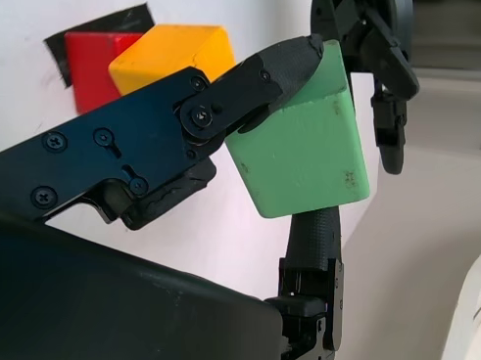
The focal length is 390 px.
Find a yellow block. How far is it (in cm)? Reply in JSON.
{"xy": [170, 48], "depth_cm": 19.8}
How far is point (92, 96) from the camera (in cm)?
23.1
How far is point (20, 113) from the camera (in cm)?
21.8
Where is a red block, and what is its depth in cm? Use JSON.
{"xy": [92, 51], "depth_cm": 21.6}
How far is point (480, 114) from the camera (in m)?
1.235
